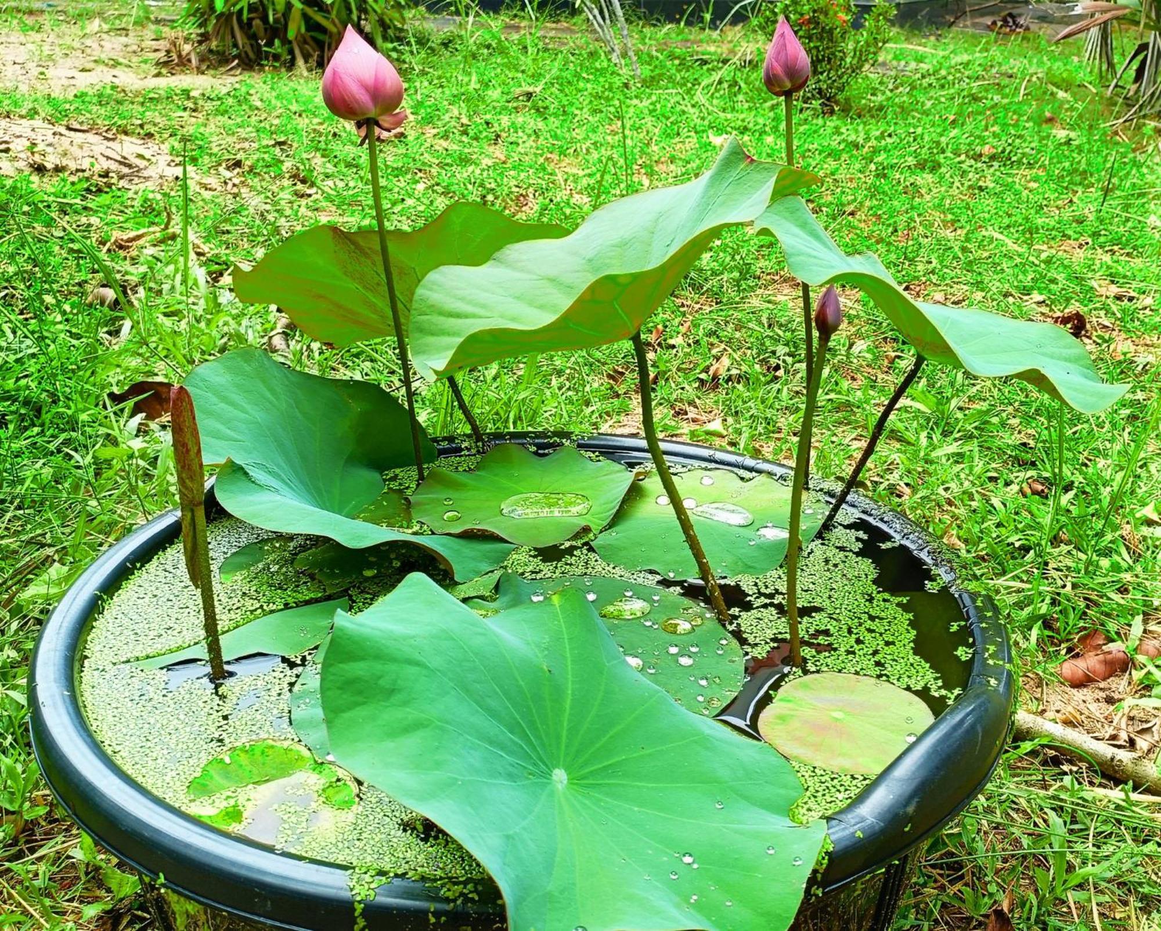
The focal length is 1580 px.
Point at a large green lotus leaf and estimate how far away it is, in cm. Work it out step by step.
Pixel: (588, 271)
Opposite edges: (414, 352), (801, 170)
Apparent size = sqrt((801 - 414)**2 + (352 - 170)**2) = 428 px
Real size ~ 30.6 cm
Depth = focal length * real size / apparent size = 1580 * 30.6 / 428 = 113.0 cm
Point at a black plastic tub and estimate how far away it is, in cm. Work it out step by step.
Pixel: (412, 901)
Opposite edges: (50, 782), (1004, 733)
Apparent size = sqrt((1004 - 50)**2 + (782 - 733)**2) = 955 px
Real size ~ 63.6 cm
Depth = focal length * real size / apparent size = 1580 * 63.6 / 955 = 105.2 cm
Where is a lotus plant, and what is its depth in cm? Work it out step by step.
Pixel: (371, 119)
Opposite edges: (350, 29), (420, 478)
Apparent size = sqrt((420 - 350)**2 + (478 - 29)**2) = 454 px
Real size ~ 34.4 cm
Depth = focal length * real size / apparent size = 1580 * 34.4 / 454 = 119.7 cm
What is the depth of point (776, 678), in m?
1.236
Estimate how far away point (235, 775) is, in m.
1.113
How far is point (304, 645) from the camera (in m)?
1.242
